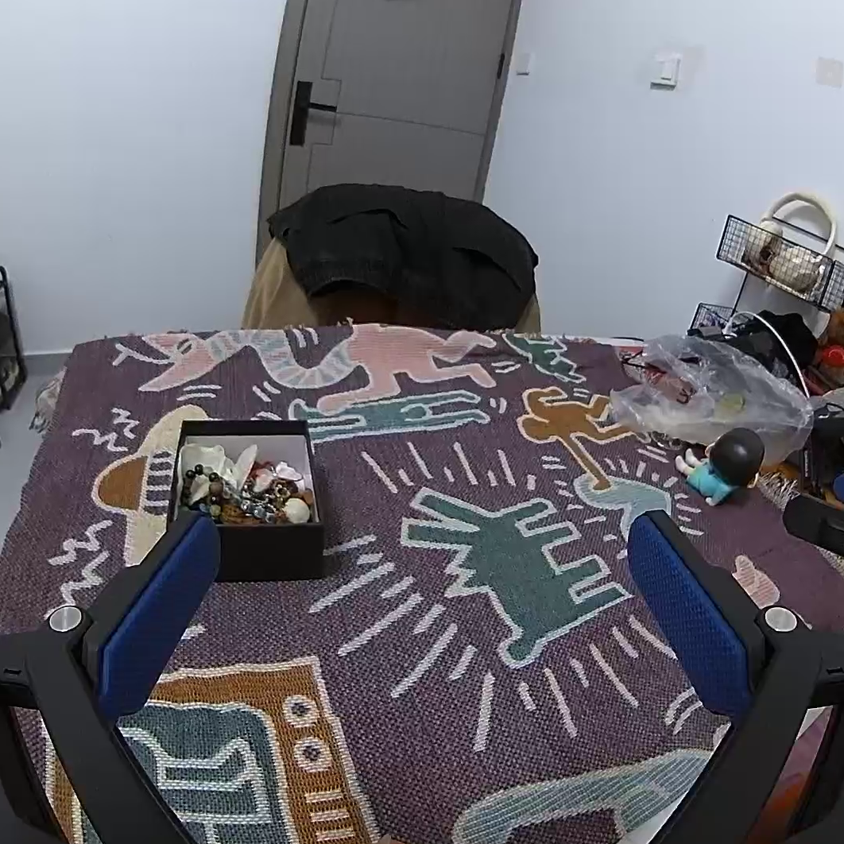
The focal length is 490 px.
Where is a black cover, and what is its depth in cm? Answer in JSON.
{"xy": [445, 257], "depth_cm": 83.5}
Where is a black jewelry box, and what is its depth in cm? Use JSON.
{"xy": [255, 551], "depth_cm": 29.1}
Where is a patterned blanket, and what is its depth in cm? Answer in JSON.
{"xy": [476, 684], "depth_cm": 26.4}
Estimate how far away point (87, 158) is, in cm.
127.6
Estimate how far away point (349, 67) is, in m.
1.470
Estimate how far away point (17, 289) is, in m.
1.362
